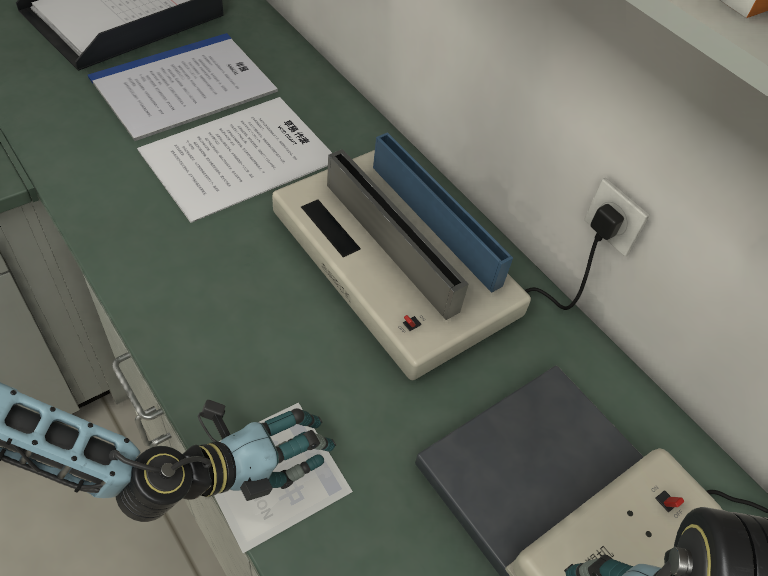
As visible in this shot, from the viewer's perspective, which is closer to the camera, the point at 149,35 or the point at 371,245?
the point at 371,245

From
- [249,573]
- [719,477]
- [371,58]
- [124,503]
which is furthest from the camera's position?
[371,58]

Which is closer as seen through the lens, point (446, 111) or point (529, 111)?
point (529, 111)

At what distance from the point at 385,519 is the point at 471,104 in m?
0.66

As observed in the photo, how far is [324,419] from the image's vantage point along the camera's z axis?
39.48 inches

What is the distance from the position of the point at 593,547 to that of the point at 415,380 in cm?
33.6

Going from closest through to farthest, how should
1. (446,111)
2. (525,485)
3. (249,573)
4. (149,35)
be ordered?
(525,485) → (249,573) → (446,111) → (149,35)

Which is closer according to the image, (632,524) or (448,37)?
(632,524)

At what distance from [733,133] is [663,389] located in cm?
42.8

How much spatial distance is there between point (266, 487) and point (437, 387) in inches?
12.11

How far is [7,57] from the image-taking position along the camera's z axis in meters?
1.42

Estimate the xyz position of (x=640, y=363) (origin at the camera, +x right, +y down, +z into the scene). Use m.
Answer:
(0.393, 0.116, 1.105)

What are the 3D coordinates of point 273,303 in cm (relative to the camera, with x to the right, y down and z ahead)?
(-17.1, 2.4, 111.5)

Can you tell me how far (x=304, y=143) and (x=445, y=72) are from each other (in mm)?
300

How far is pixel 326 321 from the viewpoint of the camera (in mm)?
1104

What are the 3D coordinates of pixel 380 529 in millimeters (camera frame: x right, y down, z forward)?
(-4, 307, 916)

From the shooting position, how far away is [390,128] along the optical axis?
1.39 m

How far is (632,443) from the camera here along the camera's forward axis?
1.02 m

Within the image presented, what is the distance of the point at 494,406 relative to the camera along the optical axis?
100.5cm

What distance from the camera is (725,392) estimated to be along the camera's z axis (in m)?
0.99

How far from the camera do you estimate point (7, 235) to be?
129.1 cm

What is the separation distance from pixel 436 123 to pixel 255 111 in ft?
1.17

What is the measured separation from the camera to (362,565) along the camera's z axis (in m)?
0.89
